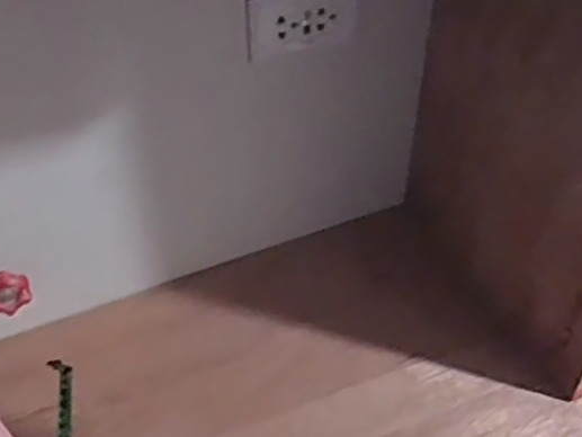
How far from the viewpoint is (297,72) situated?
788 millimetres

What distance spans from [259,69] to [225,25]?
5.7cm

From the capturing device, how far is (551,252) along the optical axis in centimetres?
74.4

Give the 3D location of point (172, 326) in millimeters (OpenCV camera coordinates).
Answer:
(-125, 114, 820)

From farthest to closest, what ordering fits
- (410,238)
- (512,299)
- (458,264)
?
(410,238) > (458,264) > (512,299)

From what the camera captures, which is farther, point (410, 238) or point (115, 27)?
point (410, 238)

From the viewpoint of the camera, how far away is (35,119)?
2.554ft

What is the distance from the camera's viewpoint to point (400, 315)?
3.048ft

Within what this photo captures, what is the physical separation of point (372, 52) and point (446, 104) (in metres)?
0.113

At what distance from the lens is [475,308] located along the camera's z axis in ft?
2.860

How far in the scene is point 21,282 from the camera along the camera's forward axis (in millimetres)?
793

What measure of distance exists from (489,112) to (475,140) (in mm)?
49

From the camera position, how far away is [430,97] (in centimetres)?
88.9

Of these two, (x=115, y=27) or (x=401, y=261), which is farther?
(x=401, y=261)

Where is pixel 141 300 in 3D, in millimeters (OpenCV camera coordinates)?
(-162, 89, 843)

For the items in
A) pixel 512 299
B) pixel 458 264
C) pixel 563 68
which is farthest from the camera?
pixel 458 264

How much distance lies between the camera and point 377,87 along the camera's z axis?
858 mm

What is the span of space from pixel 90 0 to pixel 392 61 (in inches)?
12.67

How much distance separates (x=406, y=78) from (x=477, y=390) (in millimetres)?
352

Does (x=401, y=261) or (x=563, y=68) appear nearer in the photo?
(x=563, y=68)

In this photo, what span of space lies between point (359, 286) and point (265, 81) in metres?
0.286

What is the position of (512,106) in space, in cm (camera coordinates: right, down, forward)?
(22.3, -11.3, 77.1)

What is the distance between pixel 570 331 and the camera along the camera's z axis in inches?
29.50
